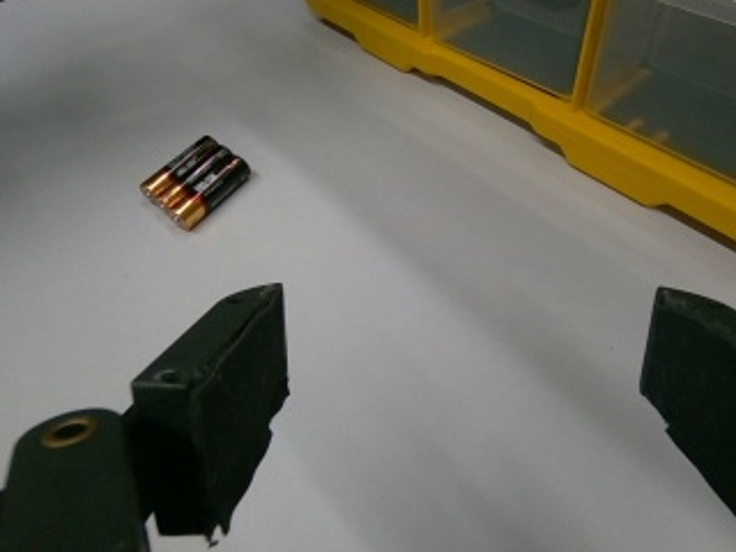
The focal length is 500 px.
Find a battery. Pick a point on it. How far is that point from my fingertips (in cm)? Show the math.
Where the fingertips would meet: pixel (455, 314), depth ≈ 11.2 cm
Battery: pixel (228, 175), depth ≈ 26.9 cm
Ahead = object depth - fingertip depth = 26.9 - 11.2 = 15.7 cm
Right of the fingertips ≈ -10.9 cm
Down from the fingertips ≈ -6.3 cm
Straight-line distance = √(ahead² + right² + down²) = √(15.7² + (-10.9)² + (-6.3)²) = 20.1 cm
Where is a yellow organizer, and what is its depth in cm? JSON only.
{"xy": [718, 104], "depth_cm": 21.3}
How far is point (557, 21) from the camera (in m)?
0.251
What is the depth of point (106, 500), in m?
0.051
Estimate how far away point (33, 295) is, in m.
0.241
